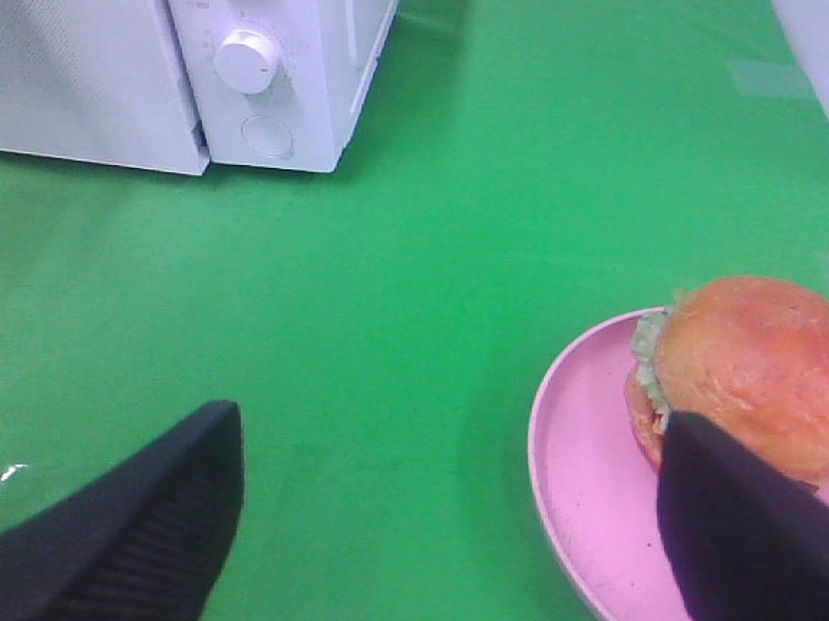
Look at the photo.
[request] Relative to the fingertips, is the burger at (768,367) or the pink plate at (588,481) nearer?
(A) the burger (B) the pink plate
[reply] A
